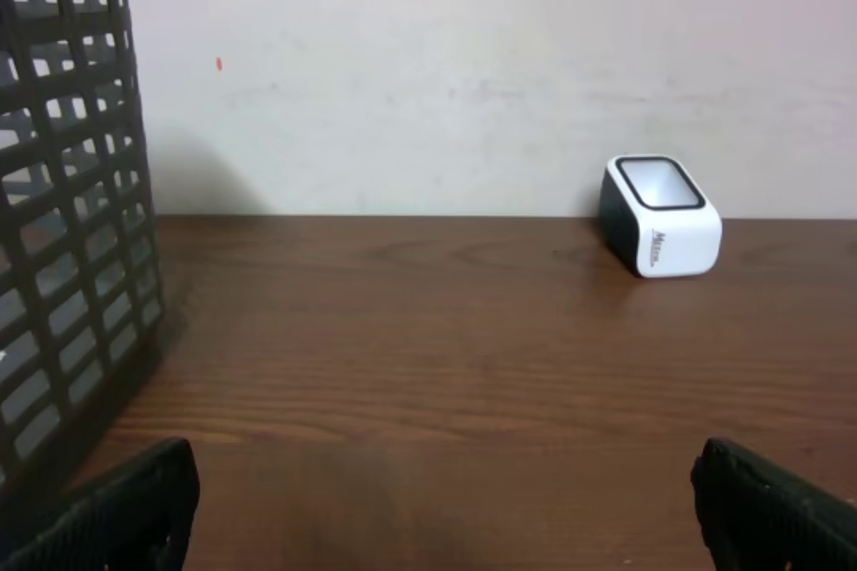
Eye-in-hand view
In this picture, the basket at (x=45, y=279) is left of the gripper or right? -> I'm going with left.
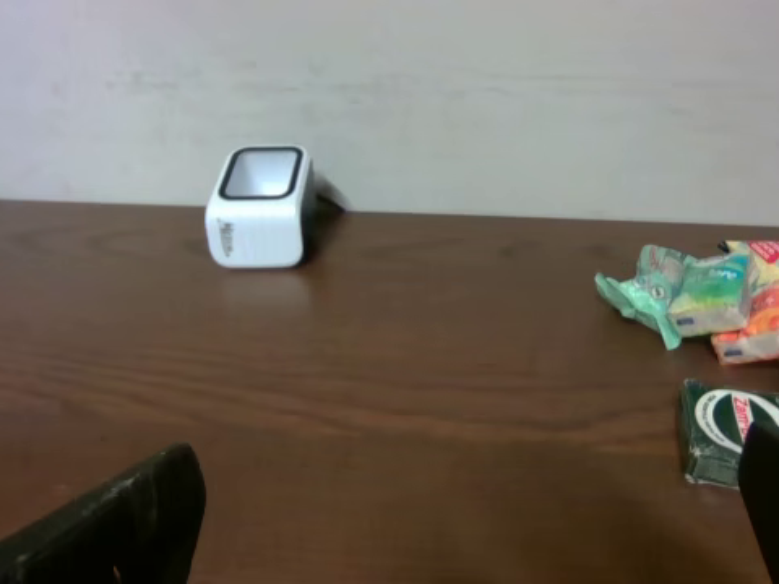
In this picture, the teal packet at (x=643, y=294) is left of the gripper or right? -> I'm going with right.
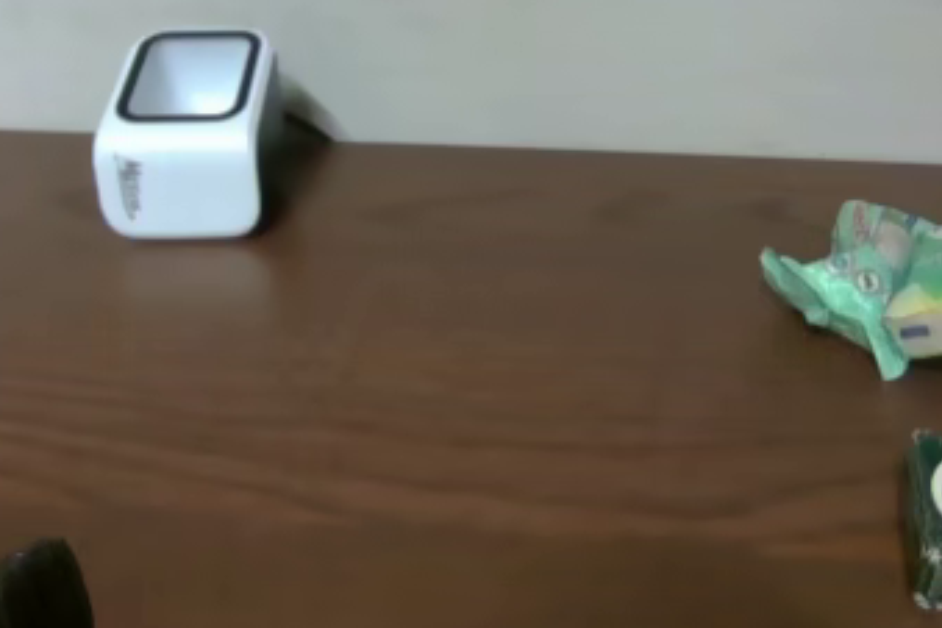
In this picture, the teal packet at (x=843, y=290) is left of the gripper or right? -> I'm going with right.
